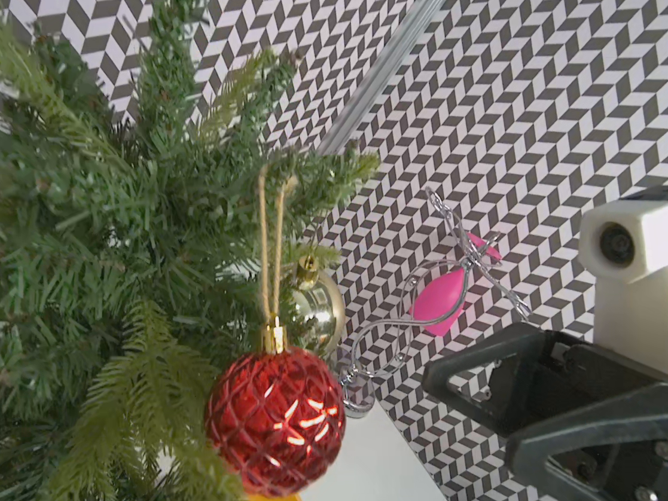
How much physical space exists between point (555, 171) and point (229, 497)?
2.364 feet

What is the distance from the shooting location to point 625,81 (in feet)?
2.201

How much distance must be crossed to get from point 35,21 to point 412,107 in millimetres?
605

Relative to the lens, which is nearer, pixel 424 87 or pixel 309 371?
pixel 309 371

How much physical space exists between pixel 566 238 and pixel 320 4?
1.671 ft

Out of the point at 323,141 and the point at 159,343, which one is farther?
the point at 323,141

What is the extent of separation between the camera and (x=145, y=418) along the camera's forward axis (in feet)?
0.477

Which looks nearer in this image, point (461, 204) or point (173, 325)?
point (173, 325)

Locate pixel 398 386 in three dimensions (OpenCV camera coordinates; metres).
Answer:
(0.127, 0.260, 0.813)

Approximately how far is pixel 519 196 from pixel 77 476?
2.423ft

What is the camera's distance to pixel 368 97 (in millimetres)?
823

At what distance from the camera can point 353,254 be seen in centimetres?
86.2

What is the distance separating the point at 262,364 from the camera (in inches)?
5.71

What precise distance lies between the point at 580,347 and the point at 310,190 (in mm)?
167

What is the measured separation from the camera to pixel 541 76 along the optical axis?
0.717 meters

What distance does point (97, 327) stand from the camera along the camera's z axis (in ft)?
0.570

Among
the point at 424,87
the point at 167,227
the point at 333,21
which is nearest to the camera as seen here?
the point at 167,227

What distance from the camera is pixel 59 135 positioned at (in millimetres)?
165

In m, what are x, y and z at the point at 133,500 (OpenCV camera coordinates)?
(-0.111, 0.129, 0.197)

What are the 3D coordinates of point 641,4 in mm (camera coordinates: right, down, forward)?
(422, -319, 662)

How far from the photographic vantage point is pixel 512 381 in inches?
9.82

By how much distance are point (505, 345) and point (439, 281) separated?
0.495 m

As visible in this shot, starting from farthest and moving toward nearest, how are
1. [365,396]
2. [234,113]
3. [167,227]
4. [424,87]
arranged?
[424,87] > [365,396] > [234,113] > [167,227]
